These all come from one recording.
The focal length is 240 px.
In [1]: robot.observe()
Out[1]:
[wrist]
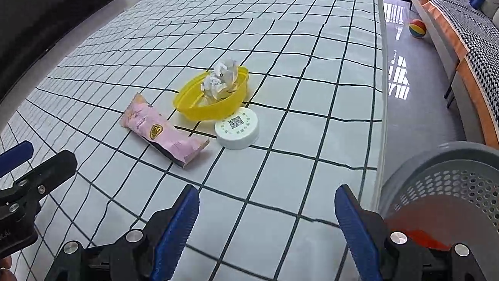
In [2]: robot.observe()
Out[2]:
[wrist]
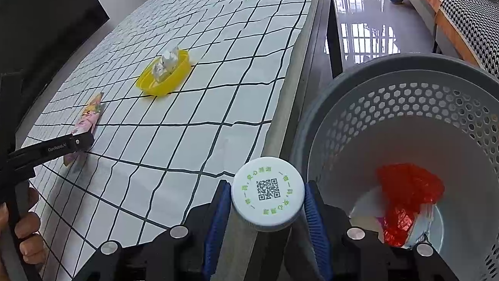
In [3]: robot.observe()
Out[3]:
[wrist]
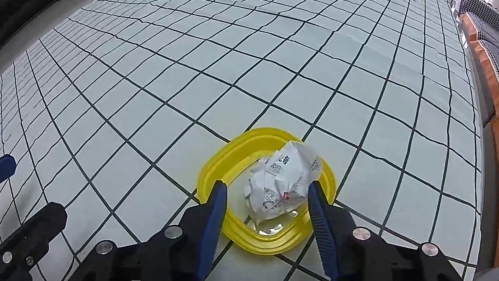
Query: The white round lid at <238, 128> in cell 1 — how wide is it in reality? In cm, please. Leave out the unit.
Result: 3.8
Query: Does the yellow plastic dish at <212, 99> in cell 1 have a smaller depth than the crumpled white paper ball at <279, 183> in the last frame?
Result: Nope.
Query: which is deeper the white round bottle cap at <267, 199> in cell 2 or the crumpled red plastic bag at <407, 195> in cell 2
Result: crumpled red plastic bag
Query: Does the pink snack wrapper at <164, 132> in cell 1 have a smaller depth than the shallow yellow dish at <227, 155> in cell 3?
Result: Nope.
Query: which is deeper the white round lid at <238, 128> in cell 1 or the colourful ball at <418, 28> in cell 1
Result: colourful ball
